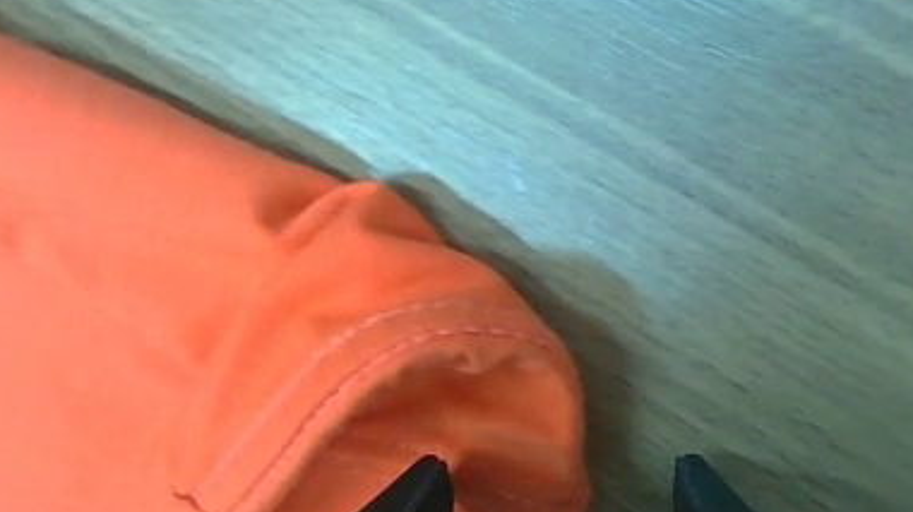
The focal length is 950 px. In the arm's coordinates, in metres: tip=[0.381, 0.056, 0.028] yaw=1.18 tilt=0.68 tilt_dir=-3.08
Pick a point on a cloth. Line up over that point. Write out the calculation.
Cloth: pixel (133, 349)
Where the gripper would land: (560, 478)
Error right in the picture ≈ -0.089 m
Error up in the picture ≈ 0.012 m
Picture right, in the arm's axes = (cos(yaw), sin(yaw)) = (cos(1.18), sin(1.18)) = (0.381, 0.925)
Picture up, in the arm's axes = (-sin(yaw), cos(yaw)) = (-0.925, 0.381)
Move = error right · picture right + error up · picture up = -0.089 · (0.381, 0.925) + 0.012 · (-0.925, 0.381) = (-0.045, -0.078) m
Target = tip + move = (0.381, 0.056) + (-0.045, -0.078) = (0.336, -0.022) m
Distance to move = √((-0.045)² + (-0.078)²) = 0.090 m
Lined up already (within 0.02 m)? 0.090 ≥ 0.02, so no
